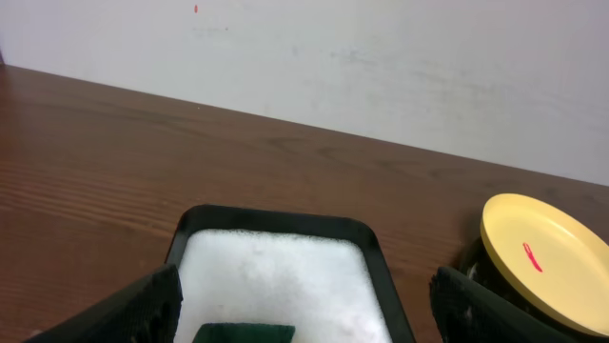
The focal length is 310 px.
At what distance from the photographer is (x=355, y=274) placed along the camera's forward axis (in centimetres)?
29.3

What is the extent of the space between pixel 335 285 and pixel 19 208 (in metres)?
0.312

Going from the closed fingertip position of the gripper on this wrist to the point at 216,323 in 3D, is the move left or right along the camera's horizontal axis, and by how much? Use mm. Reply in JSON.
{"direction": "left", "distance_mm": 65}

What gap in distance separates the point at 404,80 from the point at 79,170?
513 millimetres

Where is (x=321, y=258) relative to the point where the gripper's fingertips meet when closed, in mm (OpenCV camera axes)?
(15, 51, 206)

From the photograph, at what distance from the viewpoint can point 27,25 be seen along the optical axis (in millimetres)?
523

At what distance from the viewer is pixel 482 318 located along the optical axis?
0.227ft

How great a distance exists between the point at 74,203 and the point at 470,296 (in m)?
0.370

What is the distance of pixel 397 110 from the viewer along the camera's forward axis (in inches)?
23.07

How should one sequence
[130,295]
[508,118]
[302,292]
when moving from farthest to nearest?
[508,118], [302,292], [130,295]

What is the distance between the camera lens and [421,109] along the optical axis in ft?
1.916

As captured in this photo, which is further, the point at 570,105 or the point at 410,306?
the point at 570,105

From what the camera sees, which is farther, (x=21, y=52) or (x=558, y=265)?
(x=21, y=52)

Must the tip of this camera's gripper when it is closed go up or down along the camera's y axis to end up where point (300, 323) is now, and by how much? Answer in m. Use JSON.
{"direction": "down", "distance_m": 0.086}

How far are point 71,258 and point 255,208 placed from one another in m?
0.180

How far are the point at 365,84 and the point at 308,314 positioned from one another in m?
0.430

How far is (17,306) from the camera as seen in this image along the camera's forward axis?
0.224m

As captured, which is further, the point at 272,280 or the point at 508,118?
the point at 508,118

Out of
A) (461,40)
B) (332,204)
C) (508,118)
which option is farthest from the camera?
(508,118)

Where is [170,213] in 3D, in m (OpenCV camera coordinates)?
(-0.146, 0.045, 0.332)

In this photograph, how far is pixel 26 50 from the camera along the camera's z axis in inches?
21.46

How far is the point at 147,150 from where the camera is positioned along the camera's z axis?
0.423 m

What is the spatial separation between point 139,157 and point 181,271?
0.699ft

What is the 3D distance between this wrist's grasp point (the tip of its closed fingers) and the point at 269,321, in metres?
0.168

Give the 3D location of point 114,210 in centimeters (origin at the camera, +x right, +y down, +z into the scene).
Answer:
(-20.1, 4.0, 32.0)

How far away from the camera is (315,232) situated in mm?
319

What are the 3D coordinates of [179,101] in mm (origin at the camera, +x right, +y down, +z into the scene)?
(-240, -133, 580)
